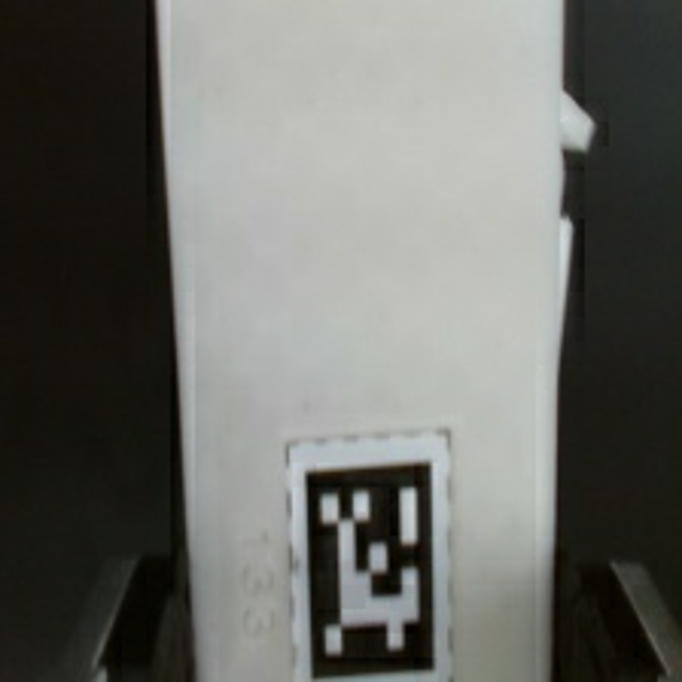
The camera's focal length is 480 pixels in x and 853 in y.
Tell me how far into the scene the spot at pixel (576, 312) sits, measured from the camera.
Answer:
In this image, the depth of the spot at pixel (576, 312) is roughly 25.1 centimeters.
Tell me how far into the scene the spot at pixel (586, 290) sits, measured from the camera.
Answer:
In this image, the depth of the spot at pixel (586, 290) is roughly 25.0 centimeters.
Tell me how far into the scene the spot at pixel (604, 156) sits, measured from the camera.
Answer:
In this image, the depth of the spot at pixel (604, 156) is roughly 24.1 centimeters.
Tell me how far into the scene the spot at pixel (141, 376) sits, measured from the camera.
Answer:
In this image, the depth of the spot at pixel (141, 376) is roughly 24.1 centimeters.
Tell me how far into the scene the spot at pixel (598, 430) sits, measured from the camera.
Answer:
In this image, the depth of the spot at pixel (598, 430) is roughly 26.1 centimeters.
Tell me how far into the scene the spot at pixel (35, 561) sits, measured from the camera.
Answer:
In this image, the depth of the spot at pixel (35, 561) is roughly 24.8 centimeters.
